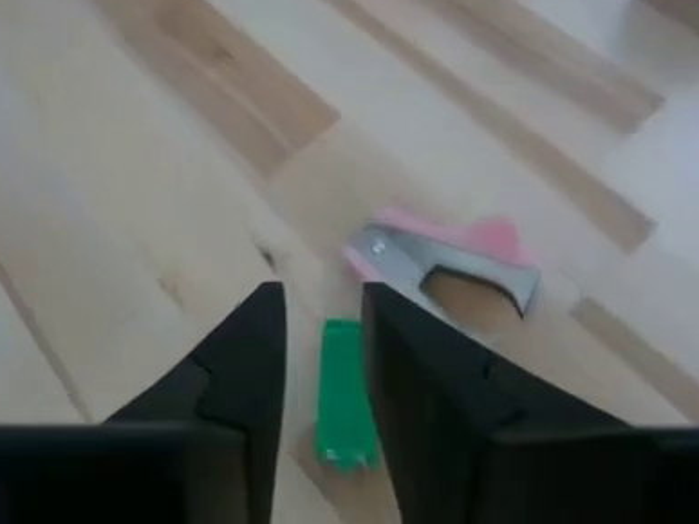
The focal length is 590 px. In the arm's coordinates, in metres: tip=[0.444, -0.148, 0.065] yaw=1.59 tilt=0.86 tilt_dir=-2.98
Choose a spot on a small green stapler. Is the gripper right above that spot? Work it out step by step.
Small green stapler: pixel (344, 398)
Going straight down, the gripper lands at: (344, 372)
Gap right in the image ~ 0.000 m
Gap up in the image ~ -0.006 m
Image right, in the arm's axes = (cos(yaw), sin(yaw)) = (cos(1.59), sin(1.59)) = (-0.019, 1.000)
Image up, in the arm's axes = (-sin(yaw), cos(yaw)) = (-1.000, -0.019)
Move = gap right * image right + gap up * image up = 0.000 * (-0.019, 1.000) + (-0.006) * (-1.000, -0.019) = (0.006, 0.000) m
Goal = tip + move = (0.444, -0.148) + (0.006, 0.000) = (0.450, -0.148) m
Length of the move = sqrt(0.006**2 + 0.000**2) = 0.006 m
Lined up (within 0.02 m)? 0.006 < 0.02, so yes
